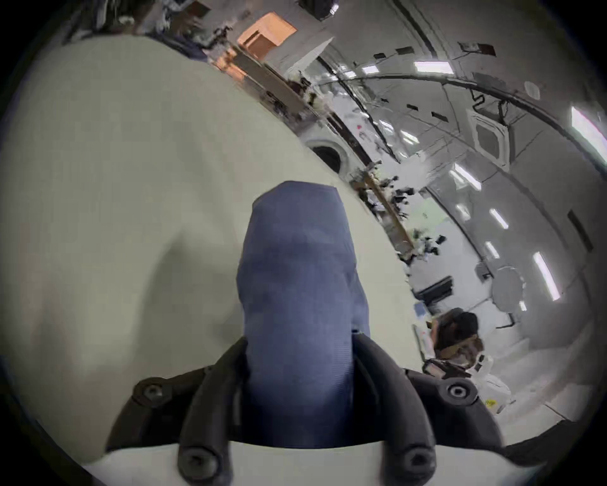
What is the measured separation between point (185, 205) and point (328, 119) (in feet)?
4.361

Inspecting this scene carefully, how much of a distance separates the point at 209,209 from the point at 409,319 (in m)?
0.750

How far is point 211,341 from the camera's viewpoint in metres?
0.101

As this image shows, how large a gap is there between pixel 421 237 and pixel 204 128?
478.3 cm

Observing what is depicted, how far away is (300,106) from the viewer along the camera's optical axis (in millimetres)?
1104

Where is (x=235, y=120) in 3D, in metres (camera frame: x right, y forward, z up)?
(-0.152, 0.319, 0.271)

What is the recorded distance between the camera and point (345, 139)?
3.989 ft

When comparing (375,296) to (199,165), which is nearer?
(199,165)

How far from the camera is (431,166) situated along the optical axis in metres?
5.365

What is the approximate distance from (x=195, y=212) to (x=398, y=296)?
69.5cm

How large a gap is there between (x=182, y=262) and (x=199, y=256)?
0.053 feet

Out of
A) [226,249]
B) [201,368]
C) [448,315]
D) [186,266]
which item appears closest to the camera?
[201,368]

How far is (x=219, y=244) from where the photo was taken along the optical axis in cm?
15.1

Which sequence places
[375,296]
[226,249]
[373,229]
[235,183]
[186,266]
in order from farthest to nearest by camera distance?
[373,229] > [375,296] > [235,183] > [226,249] > [186,266]

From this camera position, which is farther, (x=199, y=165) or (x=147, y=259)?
(x=199, y=165)

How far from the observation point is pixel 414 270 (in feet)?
14.391

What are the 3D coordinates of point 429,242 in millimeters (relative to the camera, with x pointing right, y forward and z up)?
(2960, 3587, 27)

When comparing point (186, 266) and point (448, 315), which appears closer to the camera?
point (186, 266)

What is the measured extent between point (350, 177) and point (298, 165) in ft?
3.761

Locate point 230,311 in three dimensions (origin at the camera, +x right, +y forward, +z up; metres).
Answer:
(-0.057, 0.126, -0.053)

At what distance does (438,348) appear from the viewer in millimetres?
1059

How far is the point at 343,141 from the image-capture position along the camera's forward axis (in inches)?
48.36

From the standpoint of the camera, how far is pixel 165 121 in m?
0.153
